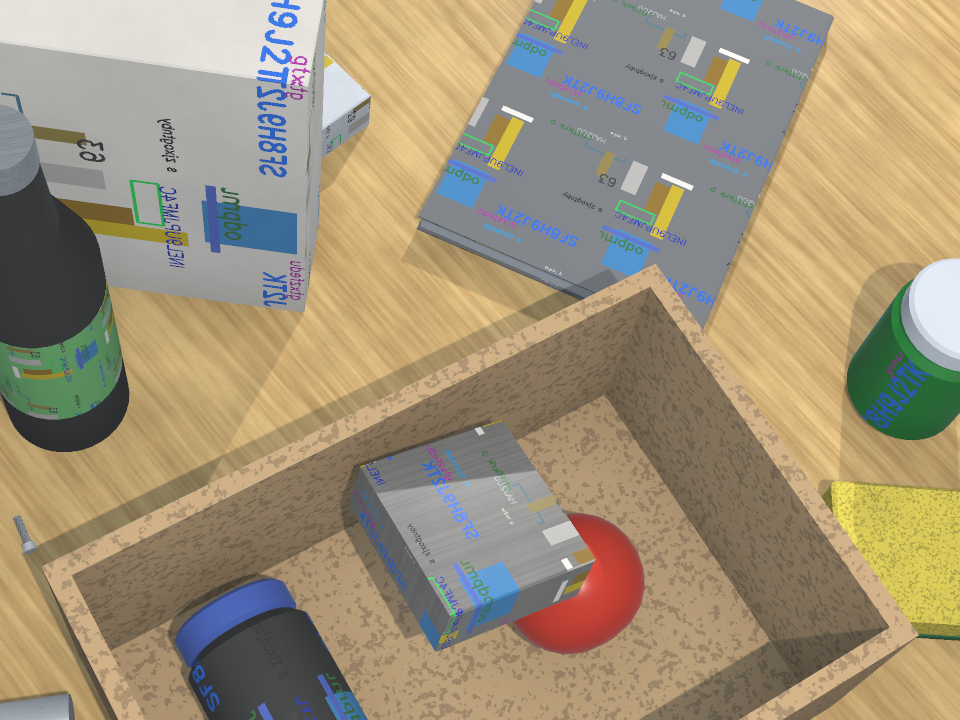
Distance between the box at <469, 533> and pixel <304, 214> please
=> roughly 174 mm
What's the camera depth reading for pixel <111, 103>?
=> roughly 683 mm
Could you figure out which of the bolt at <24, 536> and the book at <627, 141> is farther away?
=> the book
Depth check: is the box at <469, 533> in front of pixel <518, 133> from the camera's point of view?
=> yes
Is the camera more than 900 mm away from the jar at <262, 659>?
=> no
